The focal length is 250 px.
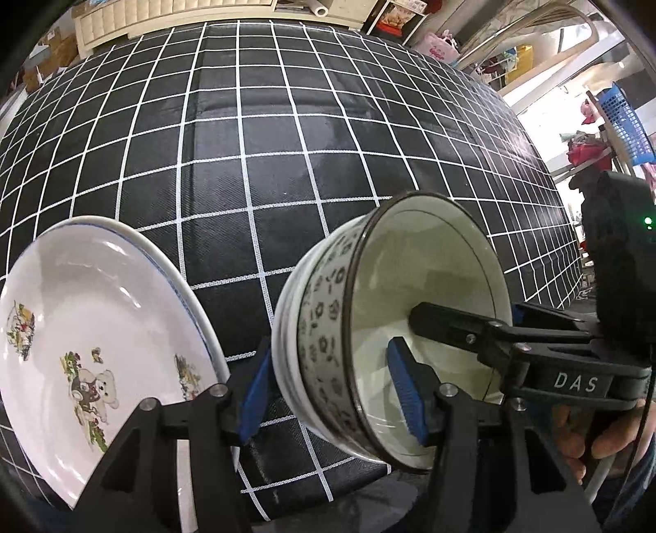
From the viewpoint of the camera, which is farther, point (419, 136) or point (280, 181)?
point (419, 136)

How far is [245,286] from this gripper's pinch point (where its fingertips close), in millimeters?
63

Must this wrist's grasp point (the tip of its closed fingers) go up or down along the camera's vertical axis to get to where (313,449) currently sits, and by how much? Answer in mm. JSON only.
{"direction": "down", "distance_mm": 81}

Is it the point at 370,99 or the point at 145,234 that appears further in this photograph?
the point at 370,99

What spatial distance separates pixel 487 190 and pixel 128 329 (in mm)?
392

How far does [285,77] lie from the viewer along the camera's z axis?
201 millimetres

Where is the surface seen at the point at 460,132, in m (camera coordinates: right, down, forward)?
(0.187, -0.207, 0.288)

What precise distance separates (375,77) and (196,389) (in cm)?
37.2

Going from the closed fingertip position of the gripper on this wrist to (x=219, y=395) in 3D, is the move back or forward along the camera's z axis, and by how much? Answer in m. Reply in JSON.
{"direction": "back", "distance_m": 0.059}

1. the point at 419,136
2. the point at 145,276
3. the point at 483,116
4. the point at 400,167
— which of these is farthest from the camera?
the point at 483,116

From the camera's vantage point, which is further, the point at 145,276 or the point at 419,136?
the point at 419,136

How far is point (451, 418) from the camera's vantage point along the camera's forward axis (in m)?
0.060

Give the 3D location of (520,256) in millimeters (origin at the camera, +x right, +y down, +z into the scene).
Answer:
(261, -26, 275)

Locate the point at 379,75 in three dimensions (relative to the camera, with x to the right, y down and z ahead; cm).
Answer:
(6.4, -27.0, 25.8)

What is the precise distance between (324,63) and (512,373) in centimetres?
34.8

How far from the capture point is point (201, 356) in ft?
0.304

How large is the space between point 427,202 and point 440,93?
1.181ft

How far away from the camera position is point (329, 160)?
7.58 inches

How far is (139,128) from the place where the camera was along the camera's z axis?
0.139 m

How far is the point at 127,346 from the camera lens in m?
0.107

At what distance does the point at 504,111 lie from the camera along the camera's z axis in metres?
0.434

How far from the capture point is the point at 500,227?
26.5 cm

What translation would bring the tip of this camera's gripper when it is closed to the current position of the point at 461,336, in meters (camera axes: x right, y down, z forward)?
(0.068, -0.003, -0.015)

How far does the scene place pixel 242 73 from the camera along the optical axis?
185mm

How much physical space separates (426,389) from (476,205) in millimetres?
254

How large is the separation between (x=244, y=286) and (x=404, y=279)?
0.095 m

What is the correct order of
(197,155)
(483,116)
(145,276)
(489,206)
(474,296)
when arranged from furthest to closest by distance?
(483,116) > (489,206) > (197,155) > (474,296) > (145,276)
